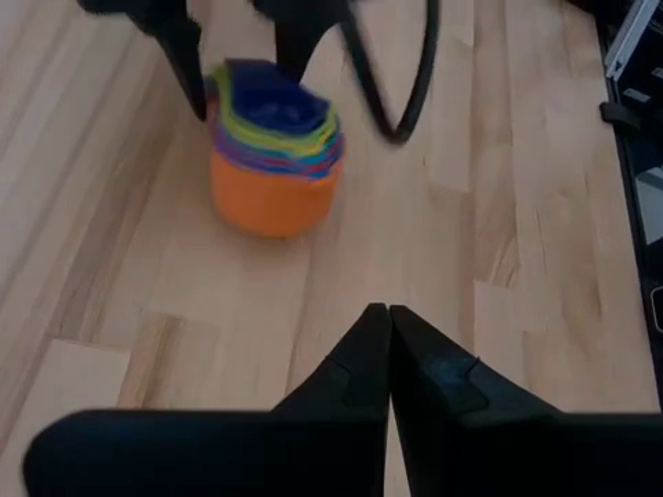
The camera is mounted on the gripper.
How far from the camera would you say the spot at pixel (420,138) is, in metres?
It's roughly 0.40 metres from the lens.
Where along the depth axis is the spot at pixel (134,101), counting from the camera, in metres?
It's about 0.32 metres away.
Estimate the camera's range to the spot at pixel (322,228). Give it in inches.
Roughly 13 inches.
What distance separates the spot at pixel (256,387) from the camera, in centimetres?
Roughly 28 centimetres.
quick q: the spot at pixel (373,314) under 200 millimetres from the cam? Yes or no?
Yes
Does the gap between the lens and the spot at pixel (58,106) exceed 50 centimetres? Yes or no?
No
